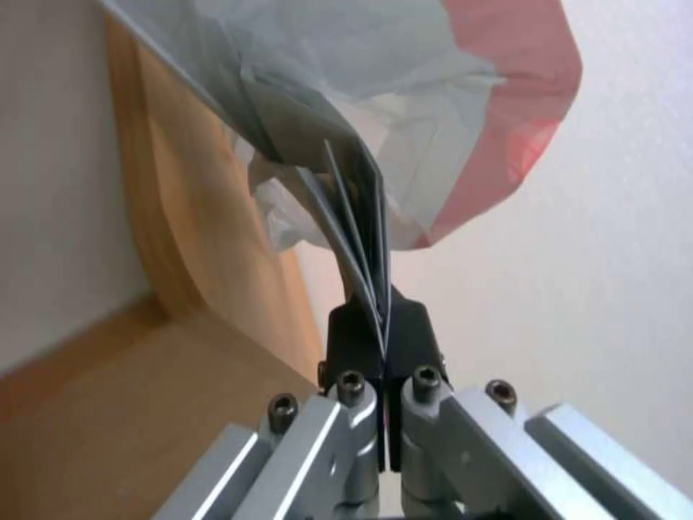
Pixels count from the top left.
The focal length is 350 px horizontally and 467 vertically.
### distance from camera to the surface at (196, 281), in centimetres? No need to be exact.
Its depth is about 13 centimetres.

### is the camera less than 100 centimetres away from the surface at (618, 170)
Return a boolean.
true

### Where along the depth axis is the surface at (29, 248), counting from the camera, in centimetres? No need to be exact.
I'd say 13 centimetres.

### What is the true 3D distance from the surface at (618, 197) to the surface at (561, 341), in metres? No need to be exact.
Roughly 0.17 metres.

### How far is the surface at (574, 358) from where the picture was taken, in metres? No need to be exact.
Around 0.41 metres.

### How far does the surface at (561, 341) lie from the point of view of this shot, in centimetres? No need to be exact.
It's 42 centimetres away.

